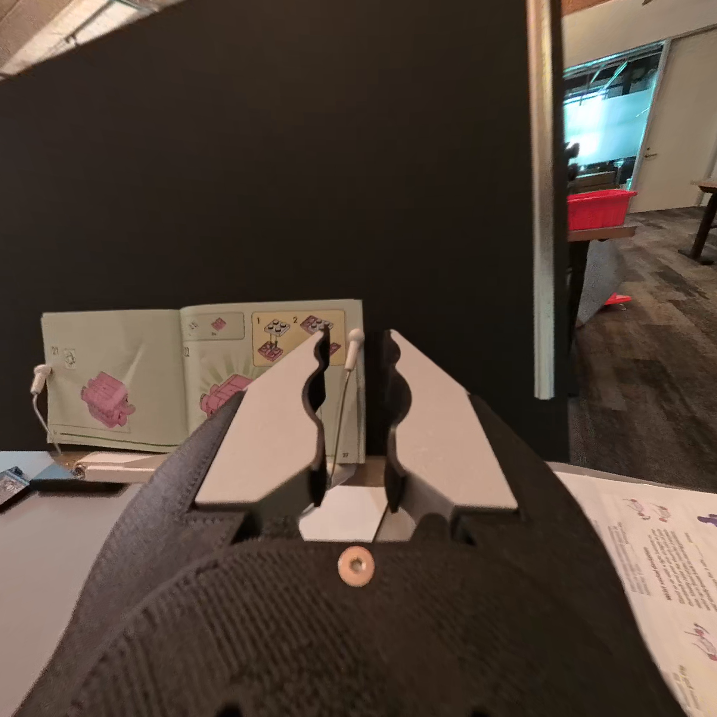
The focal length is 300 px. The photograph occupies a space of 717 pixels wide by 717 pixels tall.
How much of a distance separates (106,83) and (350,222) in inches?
7.60

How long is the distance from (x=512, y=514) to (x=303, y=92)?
0.224m

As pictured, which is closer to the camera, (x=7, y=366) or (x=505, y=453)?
(x=505, y=453)

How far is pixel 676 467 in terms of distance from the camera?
1056 mm

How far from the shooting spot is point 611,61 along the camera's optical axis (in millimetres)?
4602

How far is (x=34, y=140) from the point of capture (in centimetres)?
22.0

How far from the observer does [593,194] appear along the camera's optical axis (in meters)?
1.179

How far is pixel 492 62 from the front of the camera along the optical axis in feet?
0.499

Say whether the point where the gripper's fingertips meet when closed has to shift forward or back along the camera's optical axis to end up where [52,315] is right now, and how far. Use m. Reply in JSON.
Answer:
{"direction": "forward", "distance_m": 0.086}

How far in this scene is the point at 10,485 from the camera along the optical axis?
0.408 metres

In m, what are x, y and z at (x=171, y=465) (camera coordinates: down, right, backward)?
(0.025, -0.044, -0.071)

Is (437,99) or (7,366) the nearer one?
(437,99)

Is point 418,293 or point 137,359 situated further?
point 137,359

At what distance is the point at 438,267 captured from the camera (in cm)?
16.9

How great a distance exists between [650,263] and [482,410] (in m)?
4.215

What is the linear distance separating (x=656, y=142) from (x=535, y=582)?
24.608 ft

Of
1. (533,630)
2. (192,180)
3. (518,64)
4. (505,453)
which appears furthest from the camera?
(192,180)

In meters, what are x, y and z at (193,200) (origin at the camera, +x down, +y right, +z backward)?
(-0.103, -0.108, -0.197)

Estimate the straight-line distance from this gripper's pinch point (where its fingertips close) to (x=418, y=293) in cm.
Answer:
4.6

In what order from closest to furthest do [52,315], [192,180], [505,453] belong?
[505,453] < [192,180] < [52,315]

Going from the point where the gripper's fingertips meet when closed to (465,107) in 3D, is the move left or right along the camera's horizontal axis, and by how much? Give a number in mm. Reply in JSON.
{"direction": "right", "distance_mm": 56}

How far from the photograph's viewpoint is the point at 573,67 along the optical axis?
184.15 inches

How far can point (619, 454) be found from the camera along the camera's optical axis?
1141mm

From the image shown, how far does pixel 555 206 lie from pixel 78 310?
12.89 inches

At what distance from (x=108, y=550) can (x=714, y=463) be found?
166.1 centimetres

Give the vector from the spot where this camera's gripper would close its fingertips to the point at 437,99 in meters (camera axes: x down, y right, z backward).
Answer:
(-0.123, 0.042, -0.006)

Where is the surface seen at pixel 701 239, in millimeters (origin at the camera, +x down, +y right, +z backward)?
(-1117, 3230, -2833)
